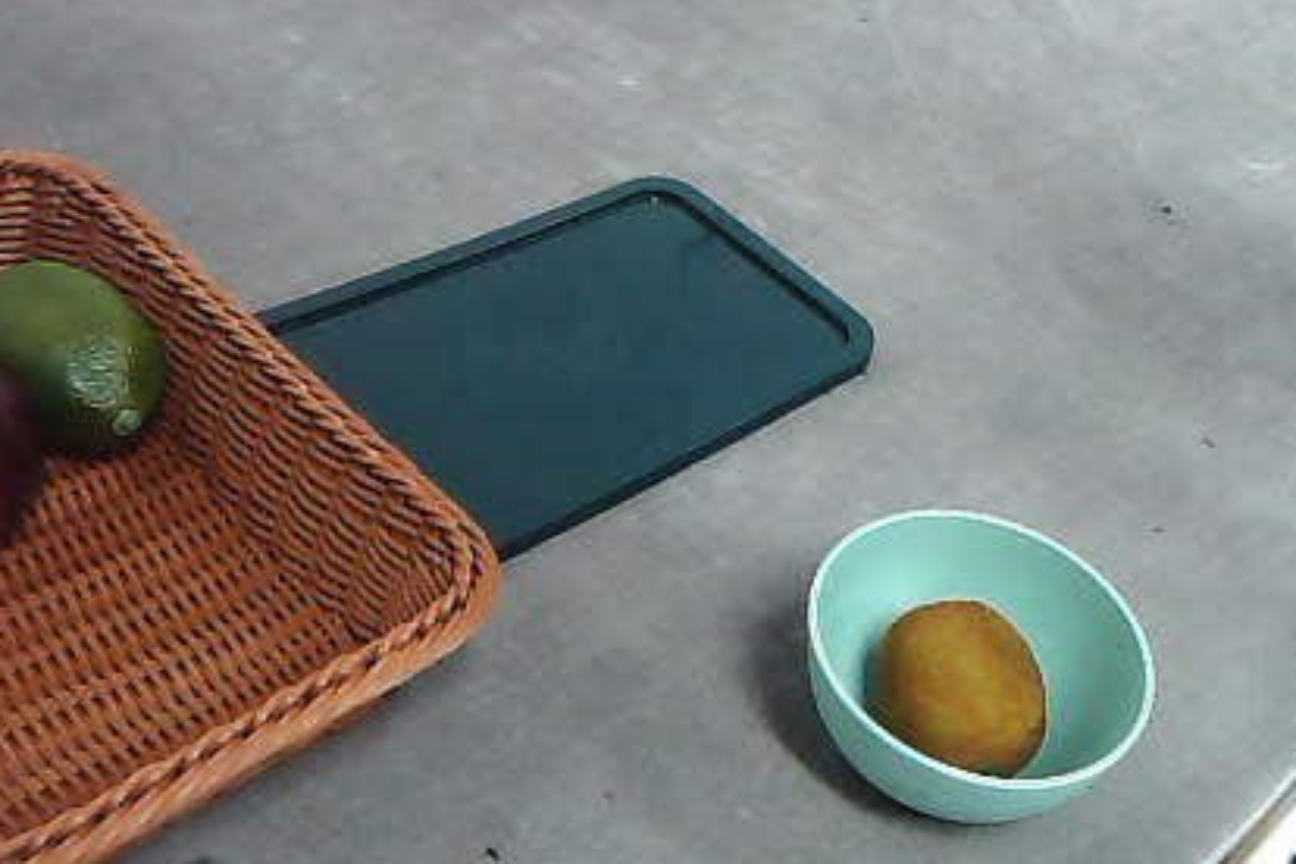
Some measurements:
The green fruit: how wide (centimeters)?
Approx. 5 cm

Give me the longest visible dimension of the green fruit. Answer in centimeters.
Approx. 7 cm

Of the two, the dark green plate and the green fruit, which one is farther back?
The dark green plate

